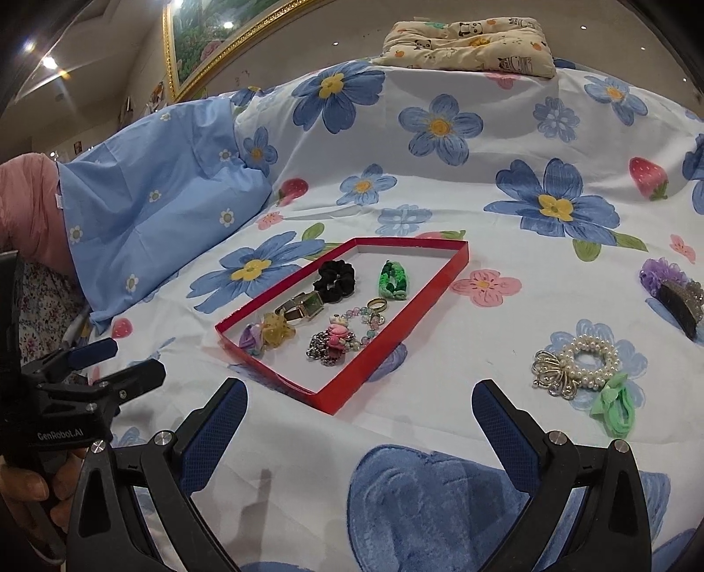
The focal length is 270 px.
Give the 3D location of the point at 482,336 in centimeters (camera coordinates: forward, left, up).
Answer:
(22.6, -11.4, -3.2)

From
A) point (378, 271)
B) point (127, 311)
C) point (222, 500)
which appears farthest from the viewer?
point (127, 311)

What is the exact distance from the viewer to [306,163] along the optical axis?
66.8 cm

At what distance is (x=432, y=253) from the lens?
1.257 feet

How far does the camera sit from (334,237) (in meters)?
0.526

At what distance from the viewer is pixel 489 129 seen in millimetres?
439

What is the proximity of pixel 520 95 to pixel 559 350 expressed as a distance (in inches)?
21.41

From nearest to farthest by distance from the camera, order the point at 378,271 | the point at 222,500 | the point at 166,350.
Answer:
the point at 222,500 → the point at 166,350 → the point at 378,271

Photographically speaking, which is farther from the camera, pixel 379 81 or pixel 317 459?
pixel 379 81

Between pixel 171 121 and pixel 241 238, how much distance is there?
586 millimetres

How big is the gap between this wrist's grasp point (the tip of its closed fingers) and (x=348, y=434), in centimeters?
4.2

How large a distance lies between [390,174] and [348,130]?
0.155 m

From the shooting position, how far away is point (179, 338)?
1.091 ft

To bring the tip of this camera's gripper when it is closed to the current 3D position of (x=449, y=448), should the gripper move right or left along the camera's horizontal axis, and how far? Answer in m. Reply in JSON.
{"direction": "right", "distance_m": 0.056}

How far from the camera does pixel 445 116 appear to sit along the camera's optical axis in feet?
1.526

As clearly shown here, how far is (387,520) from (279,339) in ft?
0.739

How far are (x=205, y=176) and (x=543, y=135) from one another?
95.9 centimetres

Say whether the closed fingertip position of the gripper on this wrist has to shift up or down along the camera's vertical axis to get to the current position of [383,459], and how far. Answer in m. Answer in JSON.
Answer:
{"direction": "down", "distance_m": 0.045}

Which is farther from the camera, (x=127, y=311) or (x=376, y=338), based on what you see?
(x=127, y=311)

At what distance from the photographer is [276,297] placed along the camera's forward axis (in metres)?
0.376

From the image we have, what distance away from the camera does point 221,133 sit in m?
0.722

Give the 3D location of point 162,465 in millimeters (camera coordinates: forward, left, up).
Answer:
(50, 54, -46)

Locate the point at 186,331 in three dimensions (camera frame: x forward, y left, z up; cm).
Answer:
(34.5, 25.5, -4.4)

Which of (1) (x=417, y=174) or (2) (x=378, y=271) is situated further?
(1) (x=417, y=174)

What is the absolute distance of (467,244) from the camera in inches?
13.29

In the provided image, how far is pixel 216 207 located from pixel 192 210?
0.069 meters

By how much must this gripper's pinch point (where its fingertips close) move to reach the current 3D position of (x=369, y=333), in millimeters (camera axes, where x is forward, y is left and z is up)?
(126, -11, 6)
